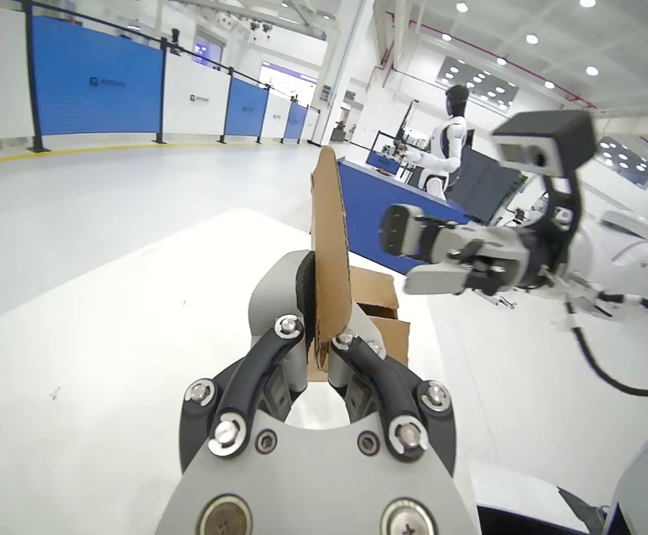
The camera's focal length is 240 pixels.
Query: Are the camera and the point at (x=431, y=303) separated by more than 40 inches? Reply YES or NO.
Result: YES
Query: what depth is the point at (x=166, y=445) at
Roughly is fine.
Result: Approx. 0.22 meters
